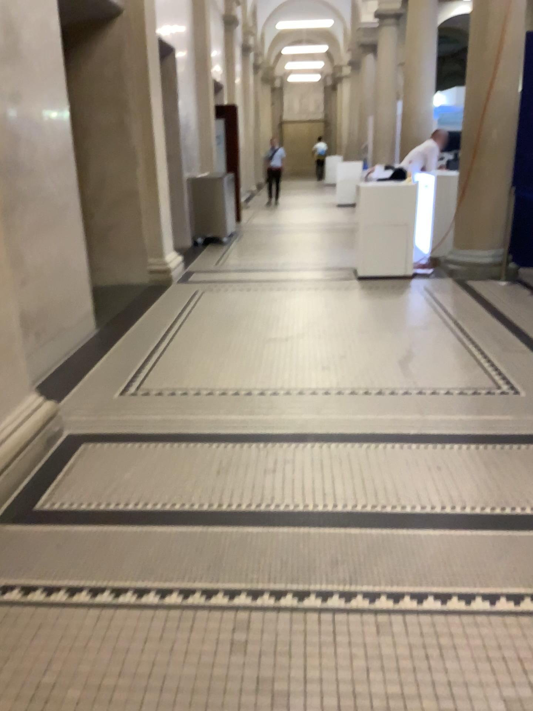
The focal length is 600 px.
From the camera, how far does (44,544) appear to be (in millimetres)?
2293

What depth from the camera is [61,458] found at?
9.61 feet

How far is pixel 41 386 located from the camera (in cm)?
383

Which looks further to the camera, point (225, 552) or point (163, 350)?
point (163, 350)

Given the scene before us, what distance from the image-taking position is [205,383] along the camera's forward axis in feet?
12.6

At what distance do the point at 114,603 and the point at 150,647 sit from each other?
9.5 inches

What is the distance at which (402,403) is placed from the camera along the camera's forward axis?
3471mm

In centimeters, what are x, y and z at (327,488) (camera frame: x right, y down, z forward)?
(27, 62, 263)

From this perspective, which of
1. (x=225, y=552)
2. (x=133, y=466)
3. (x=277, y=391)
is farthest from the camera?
(x=277, y=391)

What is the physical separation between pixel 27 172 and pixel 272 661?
3.20m

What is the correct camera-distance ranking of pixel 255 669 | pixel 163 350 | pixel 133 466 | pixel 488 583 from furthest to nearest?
pixel 163 350
pixel 133 466
pixel 488 583
pixel 255 669

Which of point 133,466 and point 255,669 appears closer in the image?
point 255,669

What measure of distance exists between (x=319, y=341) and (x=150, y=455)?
6.51 feet

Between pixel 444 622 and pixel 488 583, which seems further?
pixel 488 583

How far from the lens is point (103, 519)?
2.44 m

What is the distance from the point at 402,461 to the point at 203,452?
38.3 inches

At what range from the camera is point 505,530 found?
2.31 meters

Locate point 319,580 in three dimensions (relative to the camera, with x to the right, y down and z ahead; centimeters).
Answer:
(18, 79, 204)

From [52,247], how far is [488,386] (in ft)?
9.94

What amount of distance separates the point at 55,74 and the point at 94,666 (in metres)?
3.83

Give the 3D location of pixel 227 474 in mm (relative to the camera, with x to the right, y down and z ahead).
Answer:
(-174, 587, 2764)

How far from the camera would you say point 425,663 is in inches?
67.8

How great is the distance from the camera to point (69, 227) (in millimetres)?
4562
